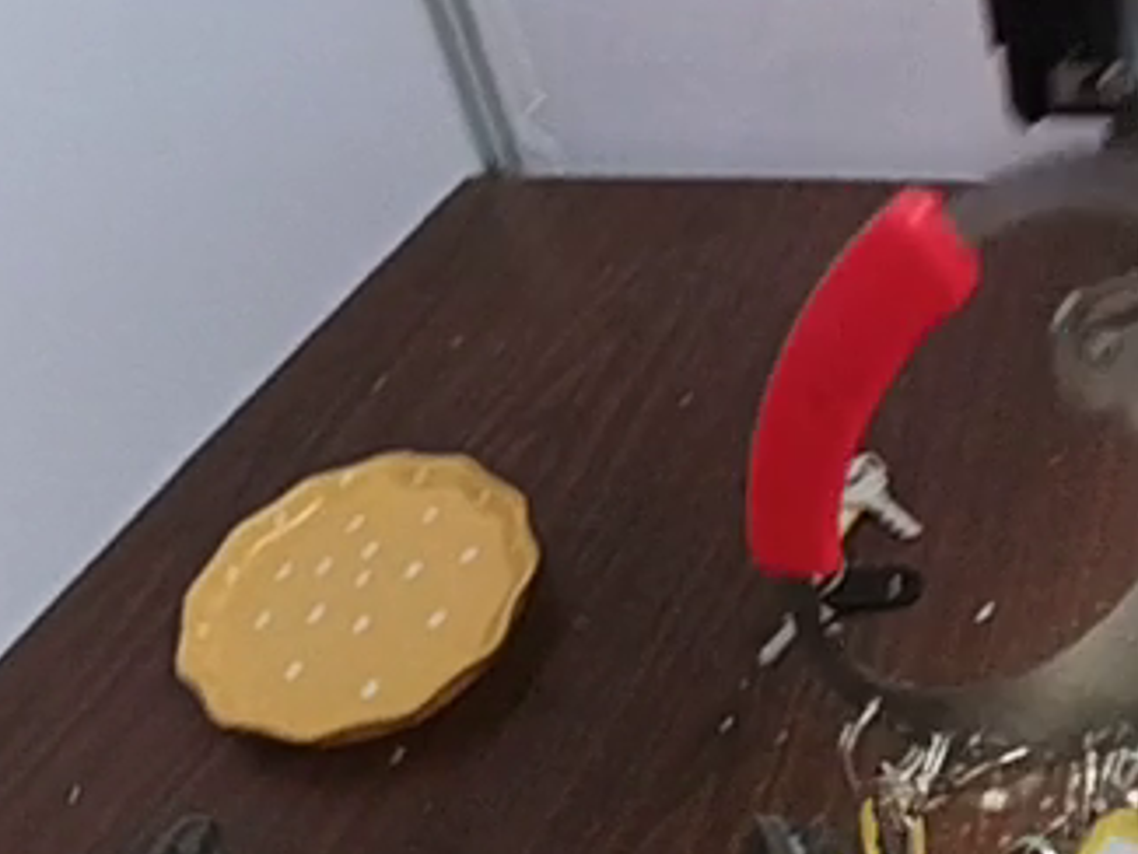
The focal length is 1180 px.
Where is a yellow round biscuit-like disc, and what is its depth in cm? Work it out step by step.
Location: (355, 603)
Edges: (206, 707), (517, 492)
Apparent size = √((517 − 206)² + (707 − 492)²) = 378 px
Real size ≈ 19.4 cm
Distance = focal length × real size / apparent size = 1180 × 19.4 / 378 = 60.6 cm
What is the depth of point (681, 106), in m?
0.938
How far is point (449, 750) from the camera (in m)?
0.506
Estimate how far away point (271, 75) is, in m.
0.836
